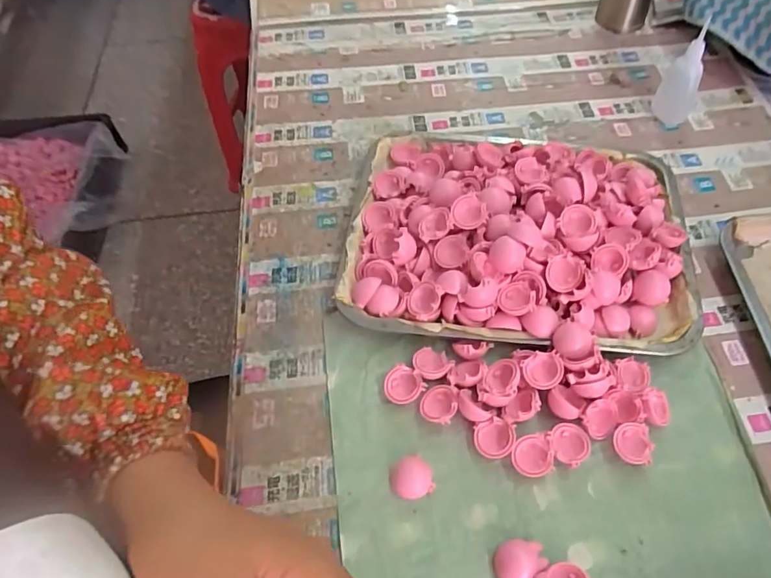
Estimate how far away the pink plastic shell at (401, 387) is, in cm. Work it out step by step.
Opposite edges: (382, 385), (425, 385)
Physical size: about 3.3 cm
Size in the image = 425 - 382 = 43 px
Focal length: about 510 px
Depth = focal length * physical size / size in the image = 510 * 3.3 / 43 = 39.1 cm
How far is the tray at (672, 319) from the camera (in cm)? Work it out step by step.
Opposite edges: (346, 233), (694, 259)
Physical size: about 31.0 cm
Size in the image = sqrt((694 - 346)^2 + (259 - 233)^2) = 349 px
Depth = focal length * physical size / size in the image = 510 * 31.0 / 349 = 45.3 cm
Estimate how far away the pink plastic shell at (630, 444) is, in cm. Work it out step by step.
Opposite edges: (633, 422), (633, 465)
Physical size: about 3.2 cm
Size in the image = 465 - 422 = 43 px
Depth = focal length * physical size / size in the image = 510 * 3.2 / 43 = 38.0 cm
